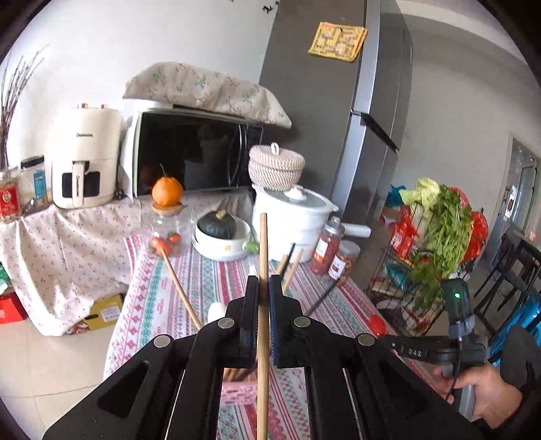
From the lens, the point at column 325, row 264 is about 56 centimeters away.
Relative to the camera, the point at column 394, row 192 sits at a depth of 236 centimeters.
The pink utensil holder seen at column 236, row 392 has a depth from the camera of 19 centimeters.
